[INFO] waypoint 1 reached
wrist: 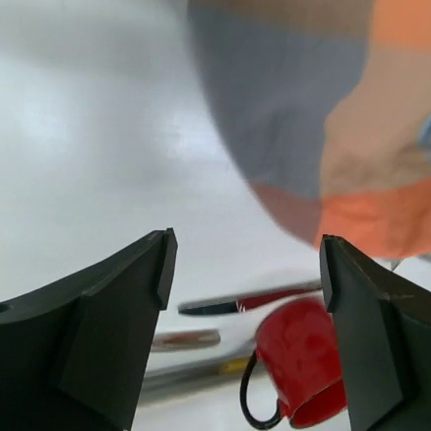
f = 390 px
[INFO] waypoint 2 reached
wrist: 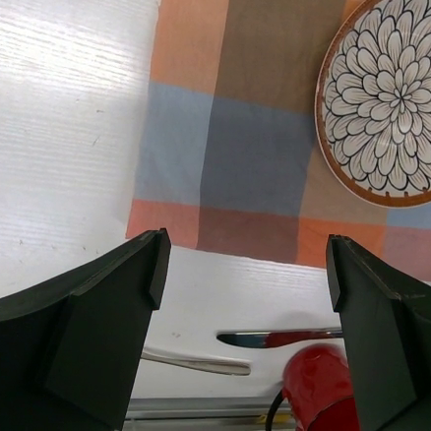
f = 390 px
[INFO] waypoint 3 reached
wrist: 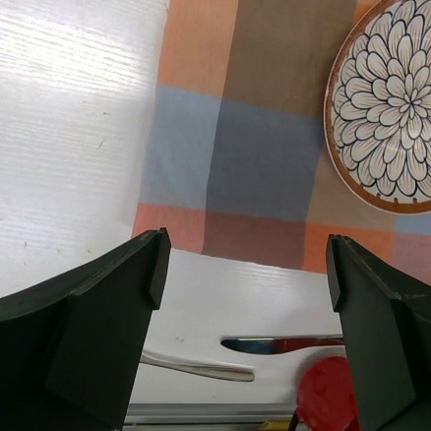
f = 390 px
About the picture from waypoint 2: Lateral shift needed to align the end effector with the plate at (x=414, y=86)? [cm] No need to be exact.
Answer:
Right by 15 cm
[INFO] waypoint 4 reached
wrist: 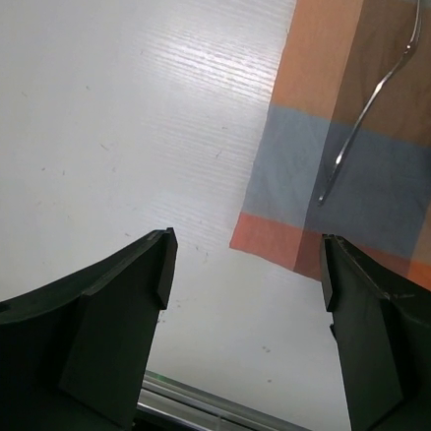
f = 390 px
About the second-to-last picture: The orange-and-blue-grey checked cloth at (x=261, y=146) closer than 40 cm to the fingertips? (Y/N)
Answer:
Y
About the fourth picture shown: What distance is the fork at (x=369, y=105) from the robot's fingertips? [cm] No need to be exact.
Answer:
~22 cm
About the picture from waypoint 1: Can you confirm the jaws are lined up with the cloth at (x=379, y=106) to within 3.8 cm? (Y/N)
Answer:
N
